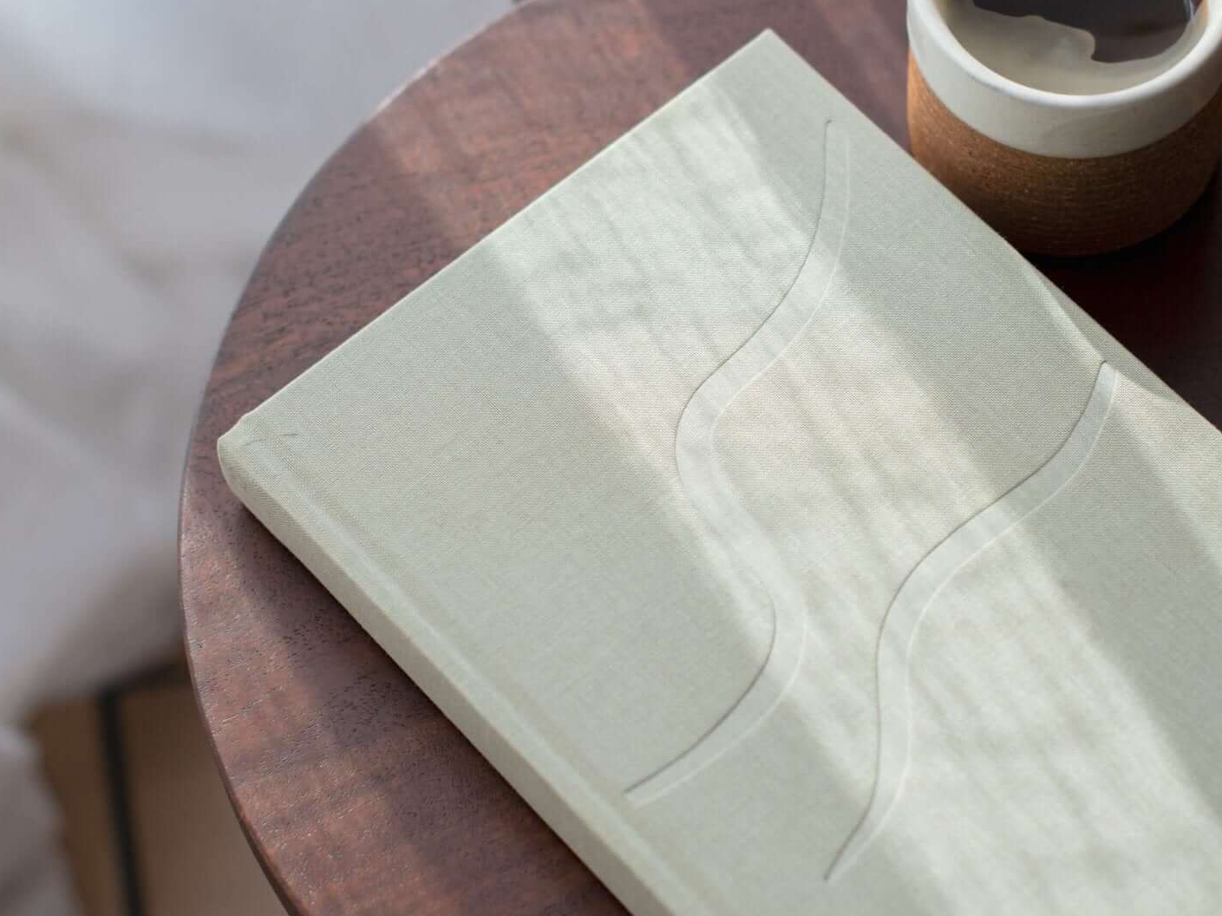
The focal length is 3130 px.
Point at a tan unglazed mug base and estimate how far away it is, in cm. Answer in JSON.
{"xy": [1065, 183], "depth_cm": 74.6}
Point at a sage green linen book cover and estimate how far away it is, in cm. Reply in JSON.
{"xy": [859, 609], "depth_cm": 70.1}
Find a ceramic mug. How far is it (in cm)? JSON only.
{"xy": [1070, 133], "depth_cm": 73.0}
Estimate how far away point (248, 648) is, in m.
0.737
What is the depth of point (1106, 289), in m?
0.782
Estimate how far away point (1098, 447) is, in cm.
72.2
